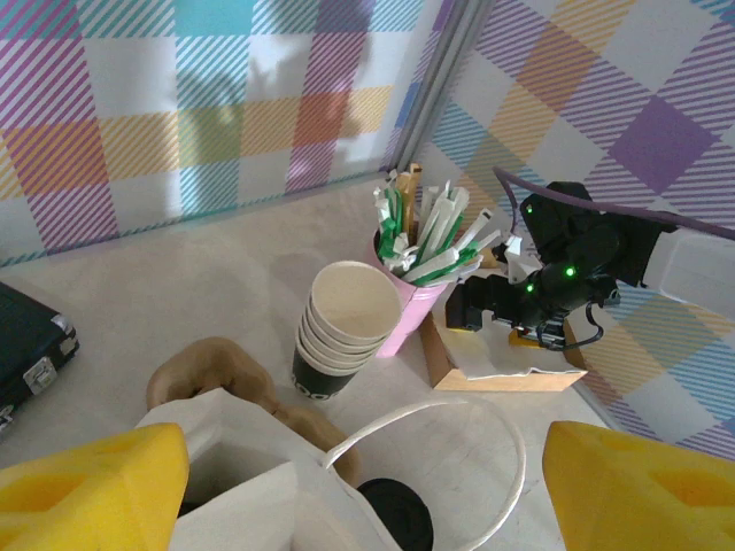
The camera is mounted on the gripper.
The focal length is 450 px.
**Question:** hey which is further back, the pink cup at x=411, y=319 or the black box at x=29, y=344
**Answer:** The pink cup is further away.

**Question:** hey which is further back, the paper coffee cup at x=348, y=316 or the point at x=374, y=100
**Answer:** The point at x=374, y=100 is further away.

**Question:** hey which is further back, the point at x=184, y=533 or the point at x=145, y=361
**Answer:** The point at x=145, y=361 is further away.

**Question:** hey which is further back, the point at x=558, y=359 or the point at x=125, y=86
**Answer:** The point at x=558, y=359 is further away.

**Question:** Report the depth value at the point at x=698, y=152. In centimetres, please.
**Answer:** I'd estimate 52.6 cm.

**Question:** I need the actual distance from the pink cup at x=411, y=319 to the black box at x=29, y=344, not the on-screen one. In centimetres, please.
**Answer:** It's about 39.0 cm.

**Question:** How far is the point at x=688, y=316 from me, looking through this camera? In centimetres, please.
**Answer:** 58.8 cm or so.

